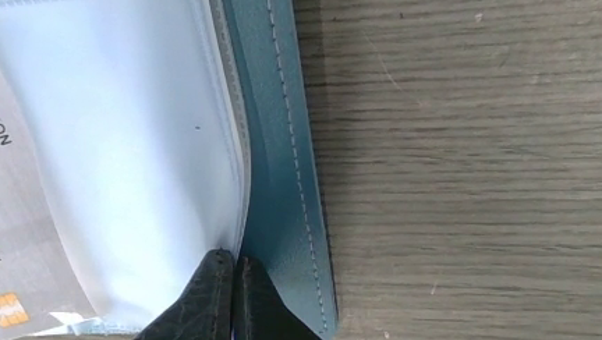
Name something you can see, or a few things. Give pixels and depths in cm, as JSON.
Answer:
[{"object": "open teal-blue folding card holder", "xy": [290, 75], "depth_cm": 12.4}, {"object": "grey wood-grain table", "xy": [558, 75], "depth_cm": 12.1}]

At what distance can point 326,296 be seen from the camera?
0.15m

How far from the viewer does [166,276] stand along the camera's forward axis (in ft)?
0.50

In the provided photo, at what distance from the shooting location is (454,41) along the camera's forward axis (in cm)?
12.0

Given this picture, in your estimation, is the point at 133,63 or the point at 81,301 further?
the point at 81,301

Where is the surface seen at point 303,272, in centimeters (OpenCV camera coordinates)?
(0.0, 2.5, 14.8)

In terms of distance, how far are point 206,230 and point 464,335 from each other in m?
0.07

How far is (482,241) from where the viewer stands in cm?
14.2

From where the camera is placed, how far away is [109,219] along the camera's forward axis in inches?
5.63

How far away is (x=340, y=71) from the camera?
12.6cm

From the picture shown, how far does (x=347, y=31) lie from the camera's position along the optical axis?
12.1cm

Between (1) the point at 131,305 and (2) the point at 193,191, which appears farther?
(1) the point at 131,305

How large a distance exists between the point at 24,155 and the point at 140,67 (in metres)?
0.04

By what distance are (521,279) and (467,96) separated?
4.9cm

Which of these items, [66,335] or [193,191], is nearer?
[193,191]

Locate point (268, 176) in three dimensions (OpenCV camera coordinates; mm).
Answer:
(-8, 2, 134)

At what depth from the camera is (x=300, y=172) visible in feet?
0.44
